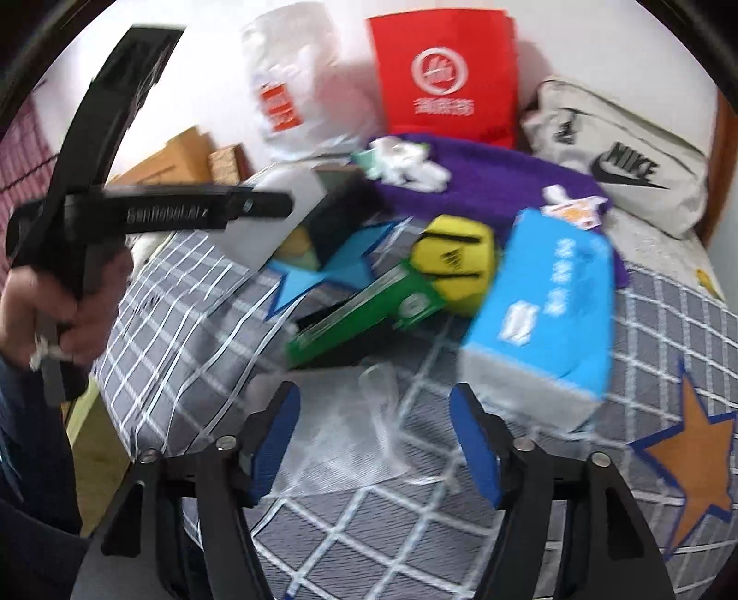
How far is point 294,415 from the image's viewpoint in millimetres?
104

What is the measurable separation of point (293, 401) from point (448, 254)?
18.9 cm

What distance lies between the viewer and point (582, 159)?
0.285m

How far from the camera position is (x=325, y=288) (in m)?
0.261

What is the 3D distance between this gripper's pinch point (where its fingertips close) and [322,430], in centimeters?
7.5

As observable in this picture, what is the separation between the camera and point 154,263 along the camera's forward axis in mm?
356

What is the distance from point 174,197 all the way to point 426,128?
46.0 centimetres

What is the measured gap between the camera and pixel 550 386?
123mm

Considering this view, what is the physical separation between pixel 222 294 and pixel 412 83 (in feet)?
1.426

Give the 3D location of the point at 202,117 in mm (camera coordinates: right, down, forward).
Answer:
(-597, -682, 670)

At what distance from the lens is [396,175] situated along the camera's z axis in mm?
321

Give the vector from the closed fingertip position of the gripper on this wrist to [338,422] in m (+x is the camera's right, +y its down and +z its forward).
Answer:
(-0.026, 0.036, 0.052)

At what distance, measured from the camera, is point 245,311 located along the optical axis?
258 millimetres

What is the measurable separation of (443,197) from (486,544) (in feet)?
0.961

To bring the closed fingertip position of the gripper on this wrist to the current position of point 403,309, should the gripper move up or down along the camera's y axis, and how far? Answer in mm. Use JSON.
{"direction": "up", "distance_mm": 40}

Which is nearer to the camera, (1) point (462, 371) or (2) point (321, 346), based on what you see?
(1) point (462, 371)

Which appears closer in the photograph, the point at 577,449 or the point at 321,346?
the point at 577,449

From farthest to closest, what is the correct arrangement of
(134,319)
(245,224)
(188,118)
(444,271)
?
1. (188,118)
2. (134,319)
3. (444,271)
4. (245,224)

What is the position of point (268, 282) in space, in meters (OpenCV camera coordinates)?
(-0.112, -0.033, 0.283)

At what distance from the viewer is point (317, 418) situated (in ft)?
0.606

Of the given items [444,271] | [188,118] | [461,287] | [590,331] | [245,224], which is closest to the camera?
[590,331]

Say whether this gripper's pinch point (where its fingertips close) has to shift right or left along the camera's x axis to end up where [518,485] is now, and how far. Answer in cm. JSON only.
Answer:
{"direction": "right", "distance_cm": 3.7}

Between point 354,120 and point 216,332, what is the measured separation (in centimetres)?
42.7

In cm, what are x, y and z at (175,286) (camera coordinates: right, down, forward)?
(-26.7, -3.7, 31.1)

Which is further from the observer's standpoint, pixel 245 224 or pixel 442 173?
pixel 442 173

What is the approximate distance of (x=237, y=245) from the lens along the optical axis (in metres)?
0.160

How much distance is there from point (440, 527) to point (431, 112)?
0.533 m
